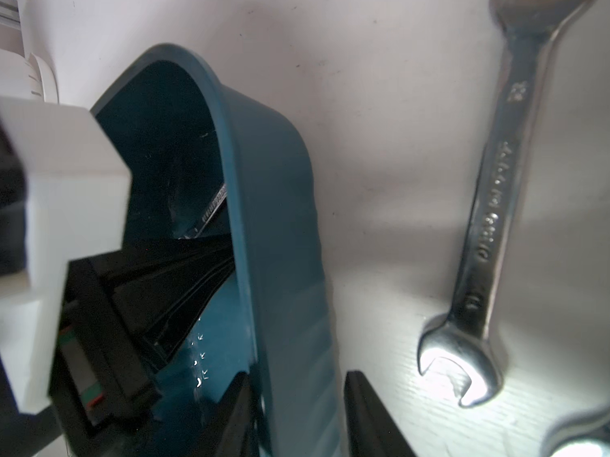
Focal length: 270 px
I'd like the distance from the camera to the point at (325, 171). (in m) About 0.138 metres.
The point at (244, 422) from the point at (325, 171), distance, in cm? About 10.3 centimetres.
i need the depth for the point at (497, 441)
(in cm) About 10.8 centimetres.
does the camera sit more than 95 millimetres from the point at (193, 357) Yes.
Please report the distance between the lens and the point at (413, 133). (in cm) About 11.3 centimetres.
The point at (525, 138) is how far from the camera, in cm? About 9.3 centimetres.
